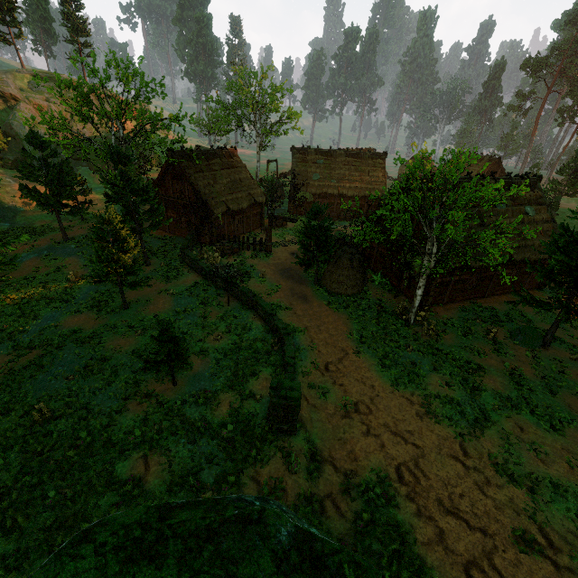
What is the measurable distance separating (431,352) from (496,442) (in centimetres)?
528

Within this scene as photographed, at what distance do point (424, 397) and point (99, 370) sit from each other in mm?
15424

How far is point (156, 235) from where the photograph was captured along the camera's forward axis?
95.7 ft

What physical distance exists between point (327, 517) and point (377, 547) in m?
1.61

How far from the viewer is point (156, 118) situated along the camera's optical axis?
22.8 metres

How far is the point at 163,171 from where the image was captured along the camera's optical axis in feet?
86.7

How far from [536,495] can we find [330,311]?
12508 mm

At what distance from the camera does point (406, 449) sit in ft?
37.1

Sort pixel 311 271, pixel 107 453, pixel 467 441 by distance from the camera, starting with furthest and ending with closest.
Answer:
pixel 311 271
pixel 467 441
pixel 107 453

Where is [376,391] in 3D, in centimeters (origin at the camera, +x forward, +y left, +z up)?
(1374, -414, -487)

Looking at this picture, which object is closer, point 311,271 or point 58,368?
point 58,368

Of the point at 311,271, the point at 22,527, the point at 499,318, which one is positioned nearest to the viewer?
the point at 22,527

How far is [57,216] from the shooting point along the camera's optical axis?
25422mm

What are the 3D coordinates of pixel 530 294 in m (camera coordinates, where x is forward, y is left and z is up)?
(16.31, -13.64, -0.33)

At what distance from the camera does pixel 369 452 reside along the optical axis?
11141 millimetres

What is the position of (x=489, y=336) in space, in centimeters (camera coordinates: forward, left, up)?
(1706, -1181, -280)

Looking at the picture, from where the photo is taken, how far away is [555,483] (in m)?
10.1

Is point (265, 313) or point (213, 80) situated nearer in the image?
point (265, 313)

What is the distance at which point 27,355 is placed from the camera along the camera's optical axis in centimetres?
1470

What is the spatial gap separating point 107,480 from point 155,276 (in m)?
14.8

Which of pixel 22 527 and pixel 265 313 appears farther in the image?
pixel 265 313

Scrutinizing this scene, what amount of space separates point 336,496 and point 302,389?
4430 mm

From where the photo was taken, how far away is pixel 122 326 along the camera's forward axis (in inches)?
655
